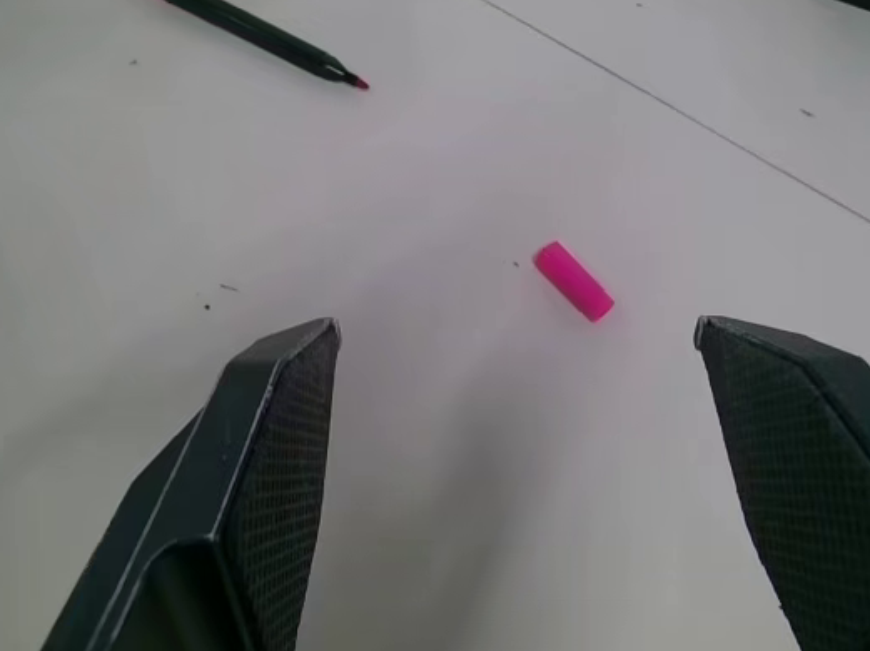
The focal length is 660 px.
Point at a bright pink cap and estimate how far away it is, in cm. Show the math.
Position in the image: (555, 261)
Edge pixels: (541, 249), (605, 313)
Span in the image = √((605 − 541)² + (313 − 249)²) = 91 px
Physical span ≈ 3.1 cm
Distance from the camera = focal length × physical span / span in the image = 660 × 3.1 / 91 = 22.5 cm
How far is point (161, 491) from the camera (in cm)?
6.1
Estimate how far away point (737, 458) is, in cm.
9.0
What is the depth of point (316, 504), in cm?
8.4
